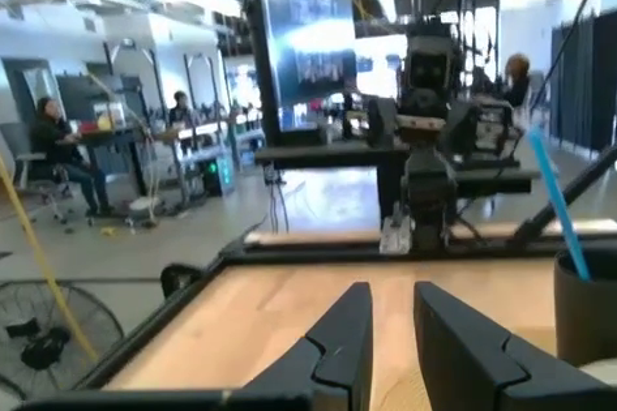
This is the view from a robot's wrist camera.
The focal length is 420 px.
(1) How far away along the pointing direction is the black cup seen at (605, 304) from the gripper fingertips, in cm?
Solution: Around 18.4 cm to go.
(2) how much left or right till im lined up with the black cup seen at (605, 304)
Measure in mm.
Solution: Looks like 184 mm to the right.
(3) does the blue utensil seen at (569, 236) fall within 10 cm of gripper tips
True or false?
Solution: False.
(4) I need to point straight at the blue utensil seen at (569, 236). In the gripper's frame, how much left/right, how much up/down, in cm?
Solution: Shift 14.5 cm to the right and 5.6 cm down.
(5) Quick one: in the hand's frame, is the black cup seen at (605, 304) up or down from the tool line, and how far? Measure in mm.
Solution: The gripper's vertical error to the black cup seen at (605, 304), expressed in its own frame, is 113 mm down.
